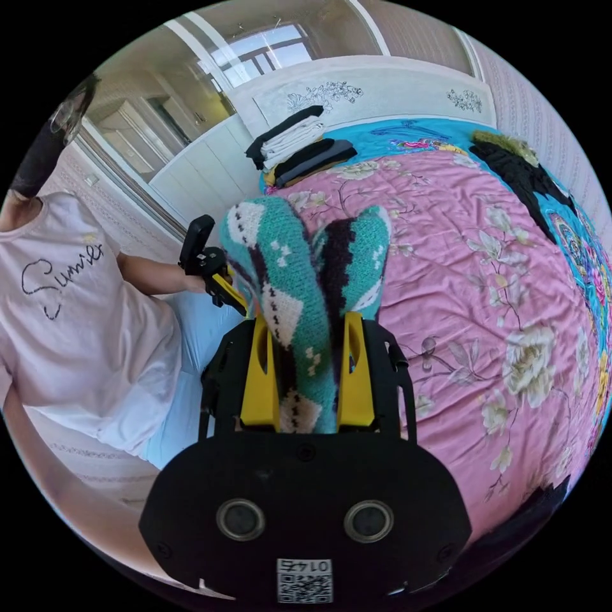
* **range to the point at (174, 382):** 10.8 in
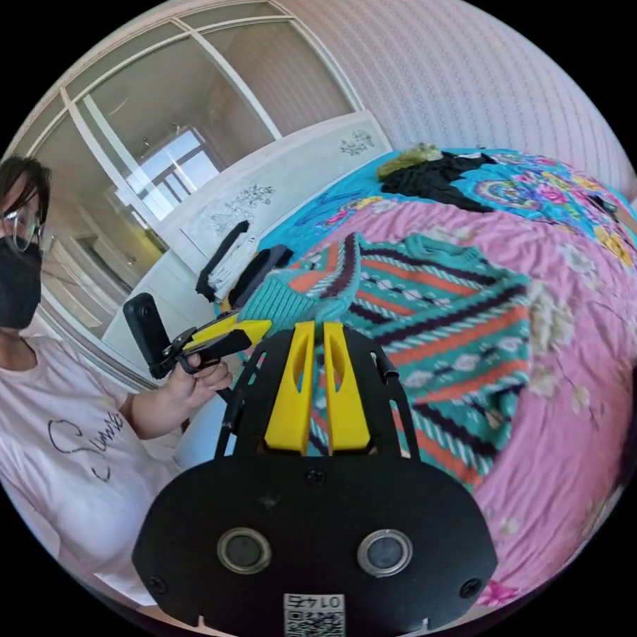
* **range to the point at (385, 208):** 27.5 in
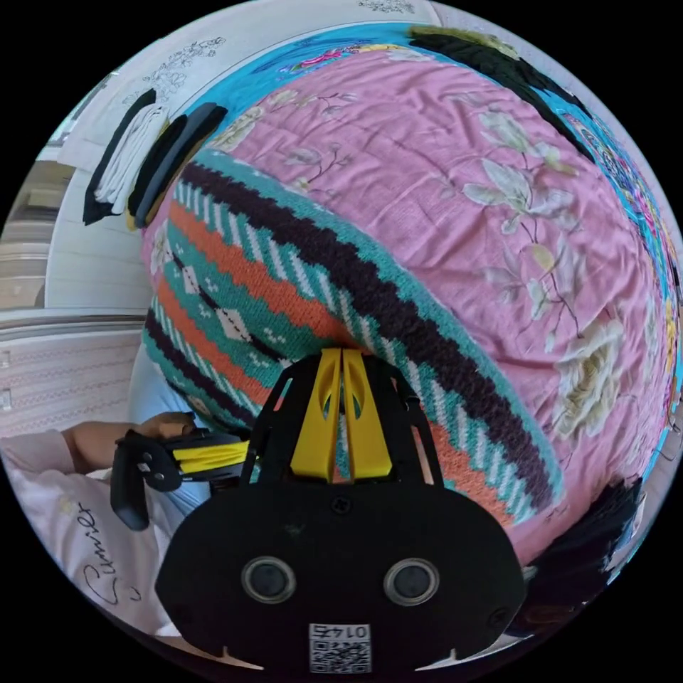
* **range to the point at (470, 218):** 5.8 in
